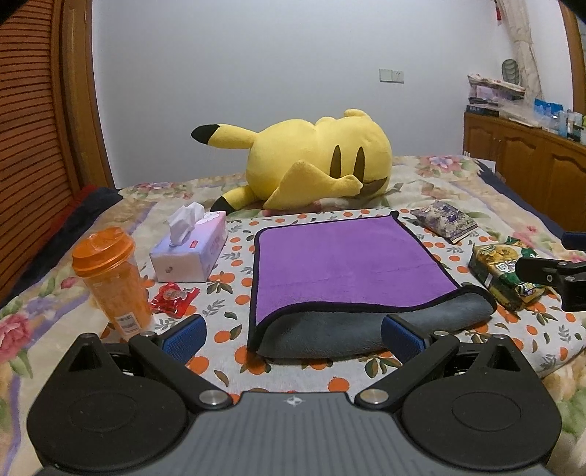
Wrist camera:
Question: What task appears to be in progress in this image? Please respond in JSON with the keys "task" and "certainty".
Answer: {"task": "handling or tidying items on a cloth-covered surface with a gripper", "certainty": "low"}

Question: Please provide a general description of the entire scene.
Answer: A black gripper extends over a surface covered with floral-patterned fabric, on which a purple and grey cloth item is laid out. Around it are a large yellow plush toy, a tissue box, an orange-lidded container and several small packages. A plain pale wall, a brown slatted panel and a wooden cabinet are visible in the background.

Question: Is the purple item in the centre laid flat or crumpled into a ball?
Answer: It is laid flat.

Question: Please report the distance between the lens and the orange bottle at x=110, y=278. Measure in inches. Just the number.
Answer: 9.4

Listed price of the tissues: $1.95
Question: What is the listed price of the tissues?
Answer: $1.95

